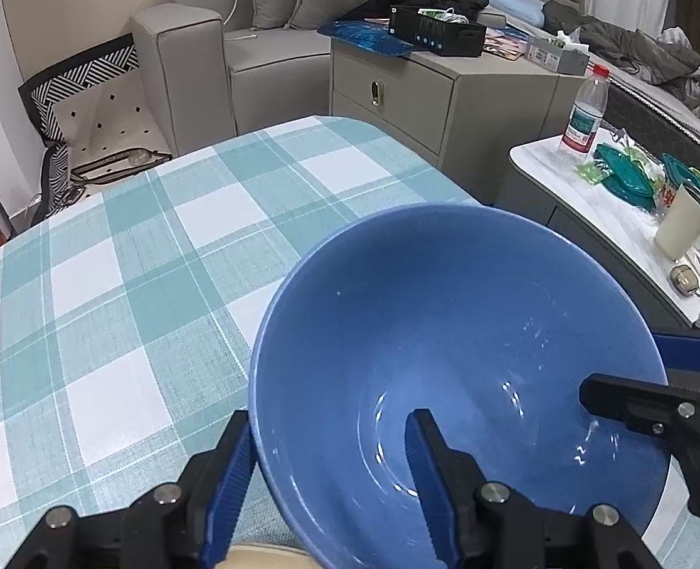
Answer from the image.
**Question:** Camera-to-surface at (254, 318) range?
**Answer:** Its depth is about 0.289 metres.

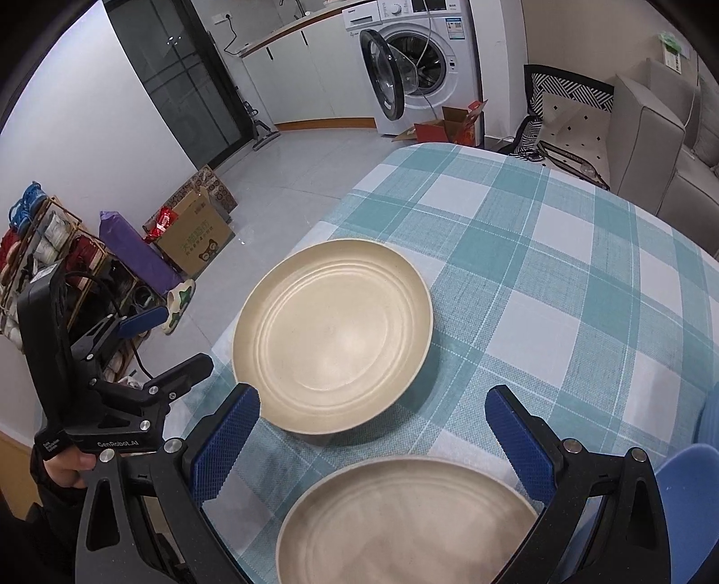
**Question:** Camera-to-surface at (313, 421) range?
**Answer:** Its depth is about 0.213 metres.

